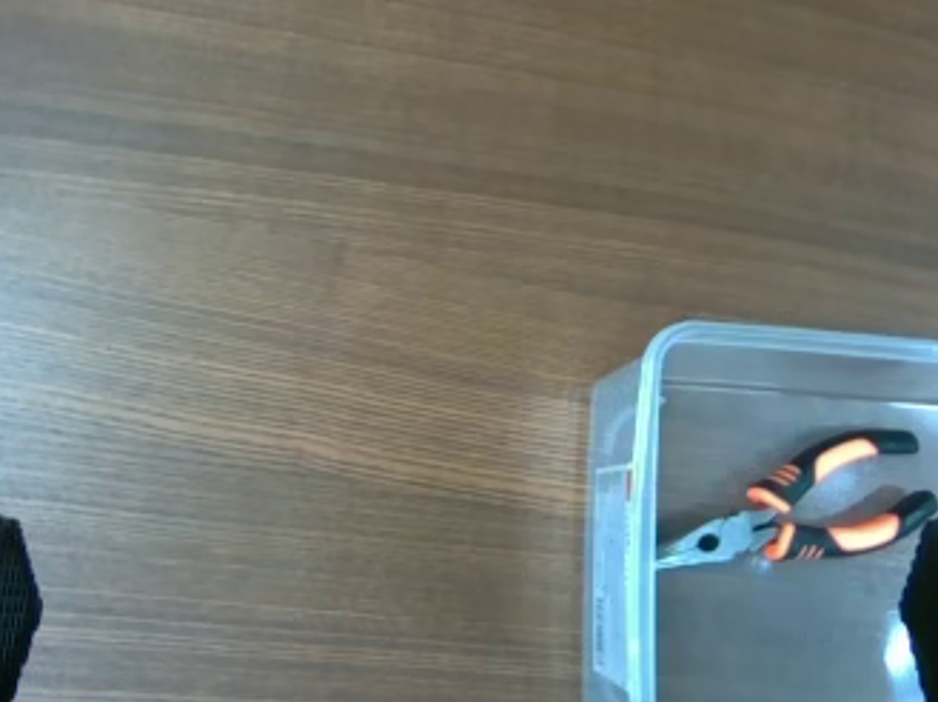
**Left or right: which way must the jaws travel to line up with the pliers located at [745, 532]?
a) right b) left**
a) right

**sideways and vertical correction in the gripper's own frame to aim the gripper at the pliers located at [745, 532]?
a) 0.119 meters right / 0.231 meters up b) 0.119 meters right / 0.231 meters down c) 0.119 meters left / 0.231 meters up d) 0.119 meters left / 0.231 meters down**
b) 0.119 meters right / 0.231 meters down

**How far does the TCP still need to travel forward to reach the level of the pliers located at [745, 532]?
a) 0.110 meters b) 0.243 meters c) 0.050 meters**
b) 0.243 meters

